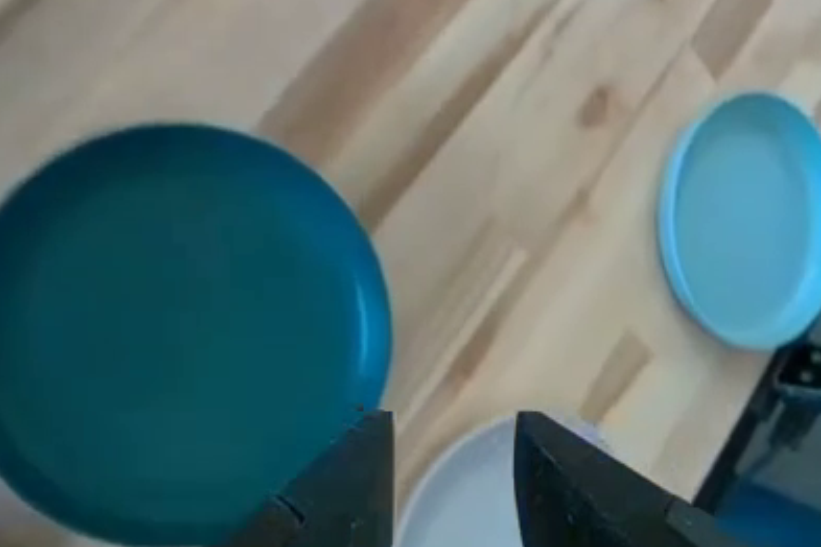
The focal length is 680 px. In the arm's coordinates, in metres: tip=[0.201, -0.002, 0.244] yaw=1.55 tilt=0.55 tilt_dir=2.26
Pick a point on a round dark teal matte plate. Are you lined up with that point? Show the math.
Round dark teal matte plate: pixel (172, 320)
Where the gripper would land: (208, 364)
Gap right in the image ≈ -0.017 m
Gap up in the image ≈ 0.023 m
Image right, in the arm's axes = (cos(yaw), sin(yaw)) = (cos(1.55), sin(1.55)) = (0.021, 1.000)
Image up, in the arm's axes = (-sin(yaw), cos(yaw)) = (-1.000, 0.021)
Move = gap right · image right + gap up · image up = -0.017 · (0.021, 1.000) + 0.023 · (-1.000, 0.021) = (-0.023, -0.017) m
New position = tip + move = (0.201, -0.002) + (-0.023, -0.017) = (0.178, -0.019) m
Distance to move = √((-0.023)² + (-0.017)²) = 0.029 m
Lined up (within 0.02 m)? 0.029 ≥ 0.02, so no
